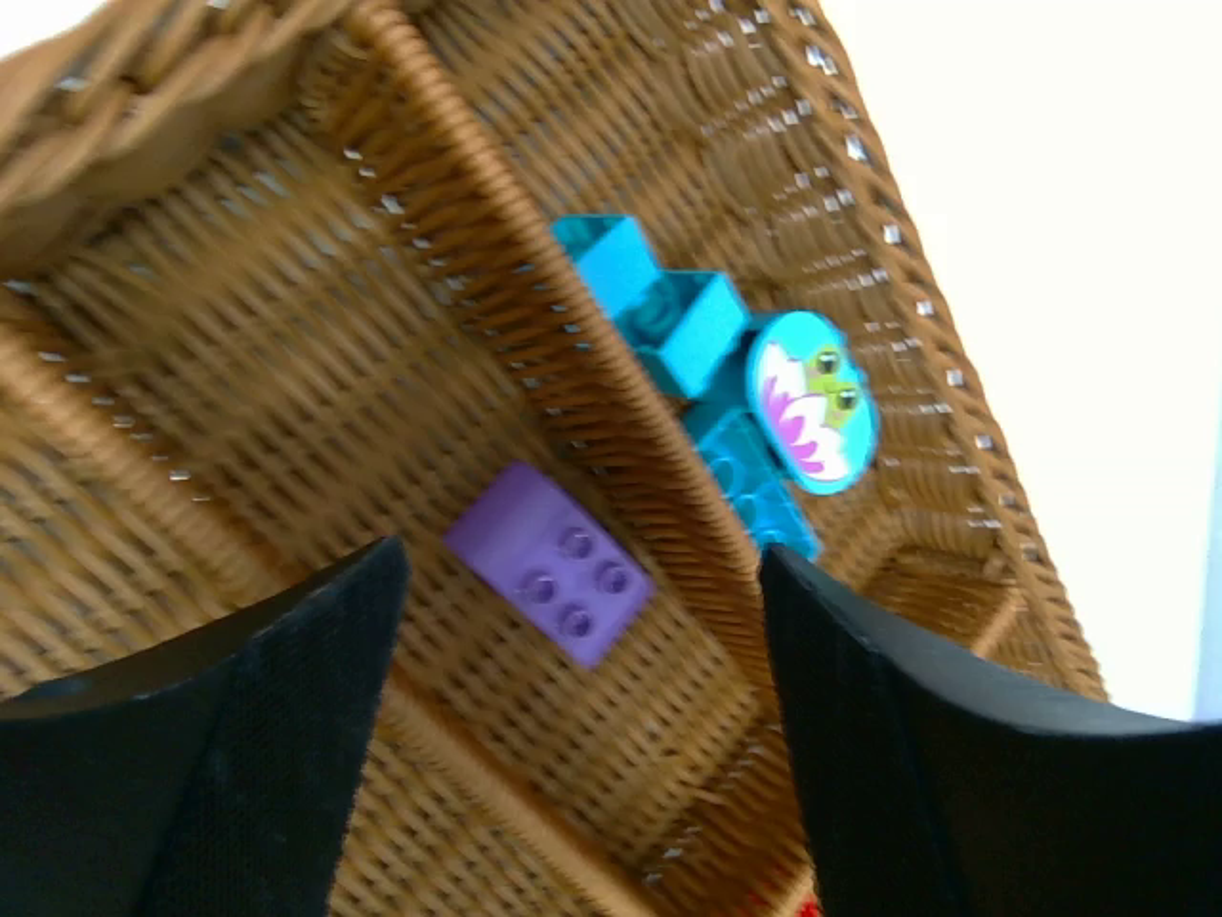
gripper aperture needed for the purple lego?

3.1 cm

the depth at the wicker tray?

17.8 cm

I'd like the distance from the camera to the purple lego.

19.8 cm

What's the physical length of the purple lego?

5.5 cm

